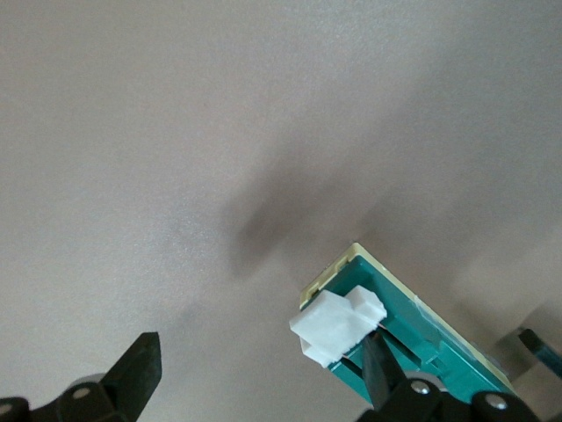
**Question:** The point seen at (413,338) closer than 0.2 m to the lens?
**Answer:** yes

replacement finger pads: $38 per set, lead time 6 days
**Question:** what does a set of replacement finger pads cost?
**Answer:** A set of replacement finger pads costs $38.

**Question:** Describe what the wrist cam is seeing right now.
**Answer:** A plain greyish surface fills most of the frame, with soft shadows towards the right. Black gripper parts come in along the bottom edge, and near the right-hand one there's a teal object with a pale yellow rim and a crumpled or folded white piece on it.

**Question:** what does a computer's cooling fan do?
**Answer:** It moves air through the machine to carry heat away from parts like the processor.

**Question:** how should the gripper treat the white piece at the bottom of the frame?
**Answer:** Use a light grip, since it looks soft and could get squashed or torn.

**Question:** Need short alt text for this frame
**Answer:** Gripper beside a teal object and white piece

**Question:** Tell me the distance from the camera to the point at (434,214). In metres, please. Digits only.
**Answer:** 0.171

